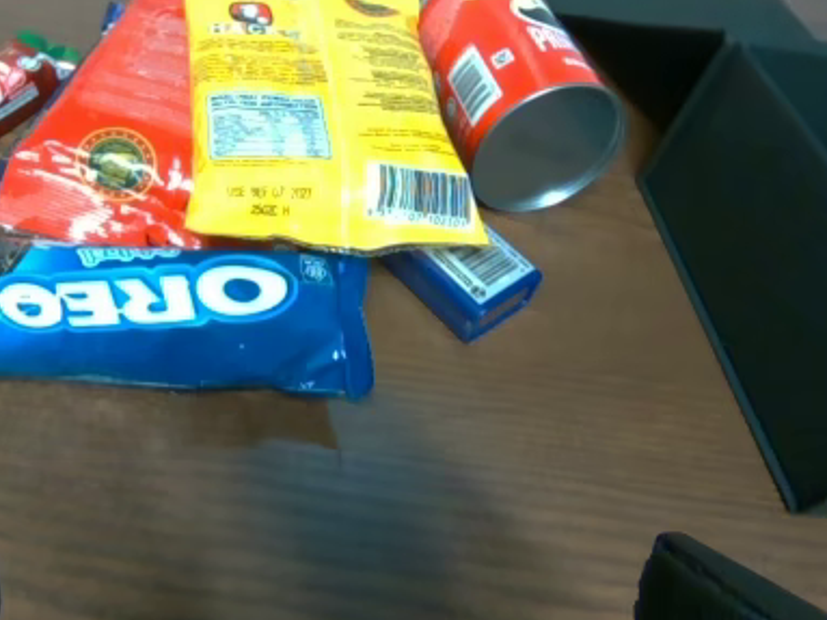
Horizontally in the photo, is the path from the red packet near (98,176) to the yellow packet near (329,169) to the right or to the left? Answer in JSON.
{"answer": "right"}
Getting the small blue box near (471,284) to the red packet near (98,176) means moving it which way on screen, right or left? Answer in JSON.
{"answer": "left"}
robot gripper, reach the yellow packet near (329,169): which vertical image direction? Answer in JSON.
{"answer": "up"}
